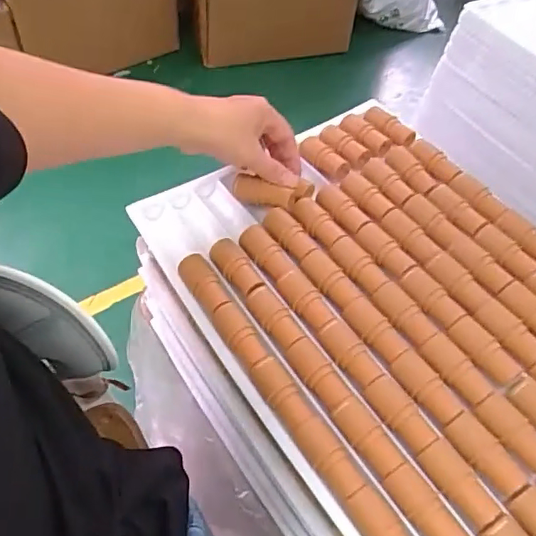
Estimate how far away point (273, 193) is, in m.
0.511
